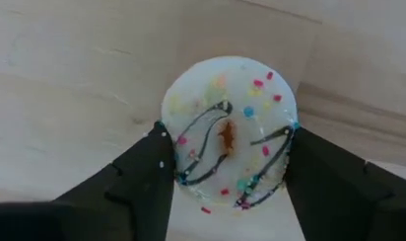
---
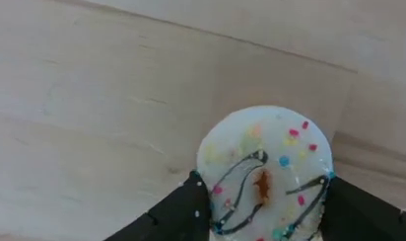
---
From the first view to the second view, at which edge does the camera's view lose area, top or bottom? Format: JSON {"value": "bottom"}
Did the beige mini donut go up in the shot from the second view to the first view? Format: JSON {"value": "yes"}
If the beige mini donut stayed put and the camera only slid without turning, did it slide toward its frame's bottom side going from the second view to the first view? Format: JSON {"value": "yes"}
